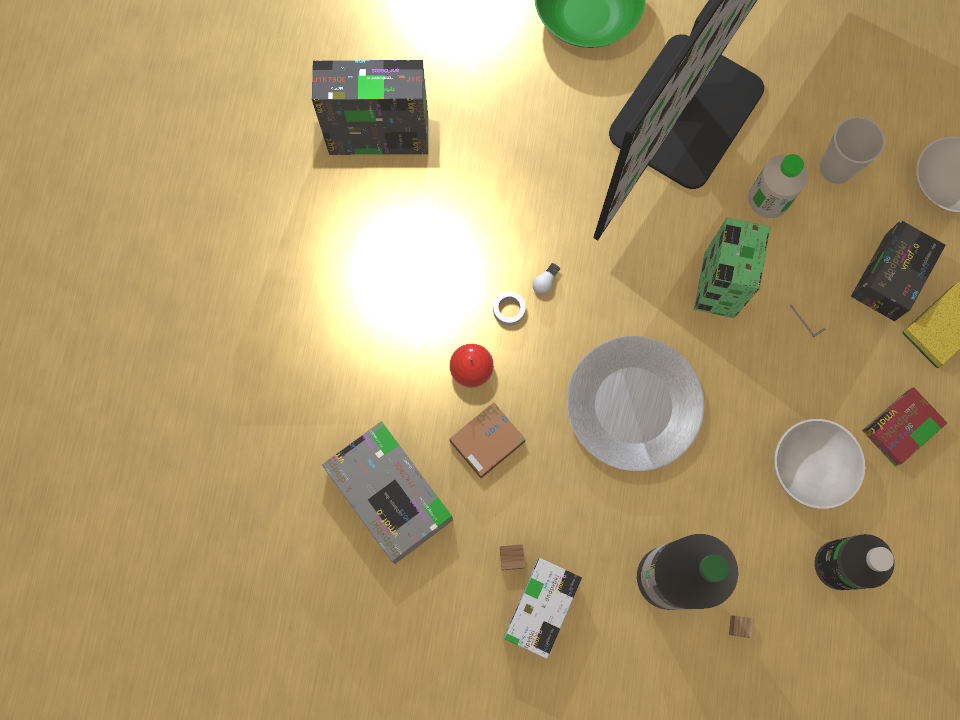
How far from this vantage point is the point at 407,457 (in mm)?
1496

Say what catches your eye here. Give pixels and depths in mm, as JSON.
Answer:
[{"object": "box", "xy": [732, 268], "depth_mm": 1471}, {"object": "block", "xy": [741, 626], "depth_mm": 1484}]

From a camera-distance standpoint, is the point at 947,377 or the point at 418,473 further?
the point at 947,377

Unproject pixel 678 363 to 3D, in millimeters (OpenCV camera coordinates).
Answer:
(288, 5, 1575)

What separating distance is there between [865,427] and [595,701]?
0.550m

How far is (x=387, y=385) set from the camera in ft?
5.203

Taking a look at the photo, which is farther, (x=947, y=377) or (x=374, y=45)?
(x=374, y=45)

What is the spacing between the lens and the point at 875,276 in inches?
61.50

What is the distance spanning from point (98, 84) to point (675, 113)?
2.921 ft

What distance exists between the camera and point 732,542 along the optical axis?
1.536 meters

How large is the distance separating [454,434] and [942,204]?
0.815 meters

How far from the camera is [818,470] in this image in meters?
1.556

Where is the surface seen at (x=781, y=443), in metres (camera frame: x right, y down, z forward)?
(0.425, 0.118, 1.533)

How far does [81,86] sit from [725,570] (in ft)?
3.972

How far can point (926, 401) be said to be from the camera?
155.5 cm

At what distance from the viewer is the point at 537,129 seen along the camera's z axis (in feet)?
5.511

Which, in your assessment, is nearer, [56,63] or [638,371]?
[638,371]

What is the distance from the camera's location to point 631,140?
1.233 m
